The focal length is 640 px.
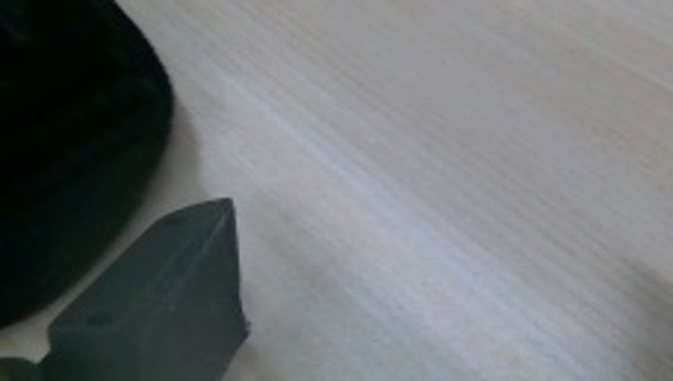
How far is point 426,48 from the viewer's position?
5.41 inches

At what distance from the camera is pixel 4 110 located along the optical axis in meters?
0.120

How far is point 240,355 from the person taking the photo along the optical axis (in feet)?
0.361

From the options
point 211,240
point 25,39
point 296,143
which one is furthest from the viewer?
point 296,143

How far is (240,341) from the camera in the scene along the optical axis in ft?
0.352

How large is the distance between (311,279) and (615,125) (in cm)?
6.7

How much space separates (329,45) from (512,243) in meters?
0.060

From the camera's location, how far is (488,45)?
13.6 cm

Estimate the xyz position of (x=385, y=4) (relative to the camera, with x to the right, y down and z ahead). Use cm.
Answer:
(1.1, -4.2, 14.5)

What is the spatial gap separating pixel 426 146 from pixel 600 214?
1.40 inches

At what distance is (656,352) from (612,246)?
0.79 inches

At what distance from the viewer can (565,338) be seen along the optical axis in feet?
0.343

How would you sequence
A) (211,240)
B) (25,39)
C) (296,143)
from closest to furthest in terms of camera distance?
(211,240), (25,39), (296,143)

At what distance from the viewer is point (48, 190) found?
118 millimetres

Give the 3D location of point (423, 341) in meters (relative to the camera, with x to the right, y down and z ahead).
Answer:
(0.015, 0.026, 0.107)

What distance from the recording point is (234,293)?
91 millimetres

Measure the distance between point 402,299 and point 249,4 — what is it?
3.10 inches

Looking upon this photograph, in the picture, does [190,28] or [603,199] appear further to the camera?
[190,28]

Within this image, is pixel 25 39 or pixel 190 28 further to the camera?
pixel 190 28

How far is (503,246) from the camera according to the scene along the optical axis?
0.114 metres

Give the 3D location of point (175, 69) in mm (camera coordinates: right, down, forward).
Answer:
(-34, -26, 142)

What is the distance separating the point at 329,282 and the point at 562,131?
2.15 inches

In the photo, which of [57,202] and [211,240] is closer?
[211,240]
